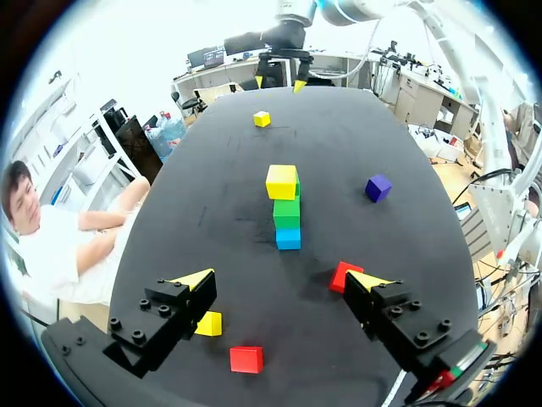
Determine whether pixel (150, 119) is located at a distance greater than 70 cm from the camera. (Y/N) Answer: Y
How far away from the viewer does pixel (201, 64) sit? [cm] Use a full sentence. Answer: The camera is separated from pixel (201, 64) by 183.3 cm.
Is pixel (363, 281) at less than 4.8 cm from the camera? (Y/N) Answer: N
Along the viewing direction, how far away is pixel (365, 241)? [cm] Use a full sentence. Answer: Looking through the camera, pixel (365, 241) is about 23.2 cm away.
